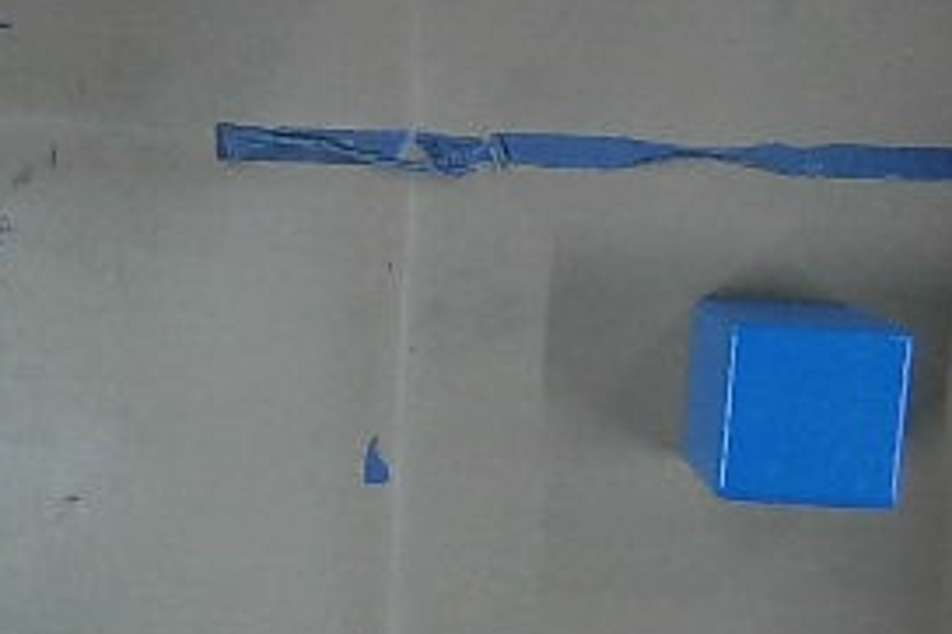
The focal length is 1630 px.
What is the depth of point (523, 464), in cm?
49.2
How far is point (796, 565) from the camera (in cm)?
49.5
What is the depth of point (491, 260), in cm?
48.4
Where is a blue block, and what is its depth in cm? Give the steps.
Location: (799, 387)
Edge pixels: (691, 397), (905, 410)
Size in pixels = √((905 - 691)² + (410 - 397)²) = 214 px
True size ≈ 5.8 cm
Distance from the camera = focal length · true size / size in pixels = 1630 · 5.8 / 214 = 44.2 cm
